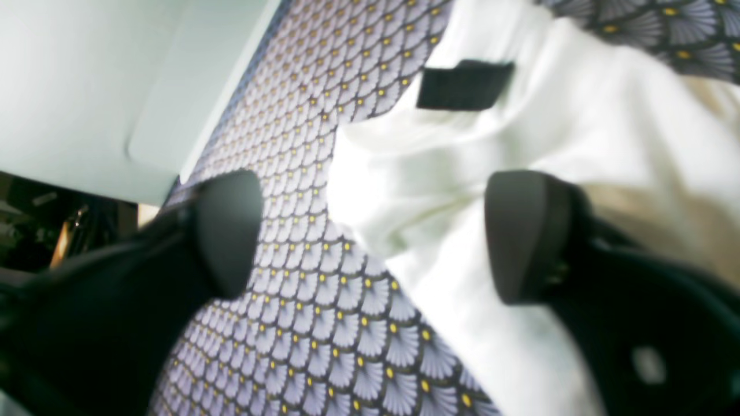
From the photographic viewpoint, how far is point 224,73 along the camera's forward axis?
2.108 feet

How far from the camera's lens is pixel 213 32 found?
0.60 m

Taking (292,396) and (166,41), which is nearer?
(292,396)

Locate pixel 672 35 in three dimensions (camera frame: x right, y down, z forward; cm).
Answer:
(13.9, -8.2, 14.4)

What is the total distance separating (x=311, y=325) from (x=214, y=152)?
0.47m

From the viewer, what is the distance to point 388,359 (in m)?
0.21

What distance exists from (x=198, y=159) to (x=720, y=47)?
75.5cm

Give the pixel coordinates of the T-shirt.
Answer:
(520,133)

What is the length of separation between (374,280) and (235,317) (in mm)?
209

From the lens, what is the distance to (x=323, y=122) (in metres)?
0.35

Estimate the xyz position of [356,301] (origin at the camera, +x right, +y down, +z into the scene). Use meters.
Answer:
(-0.015, 0.069, 0.239)

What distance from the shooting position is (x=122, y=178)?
2.234 feet

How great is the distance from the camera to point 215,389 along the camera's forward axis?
1.125ft

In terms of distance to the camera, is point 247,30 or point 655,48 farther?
point 247,30

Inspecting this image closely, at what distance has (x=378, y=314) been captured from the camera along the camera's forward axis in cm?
22.2

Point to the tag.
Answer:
(466, 85)

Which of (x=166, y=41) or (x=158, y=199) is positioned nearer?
(x=166, y=41)

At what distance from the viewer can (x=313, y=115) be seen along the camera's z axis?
372 millimetres

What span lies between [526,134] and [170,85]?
2.275 ft
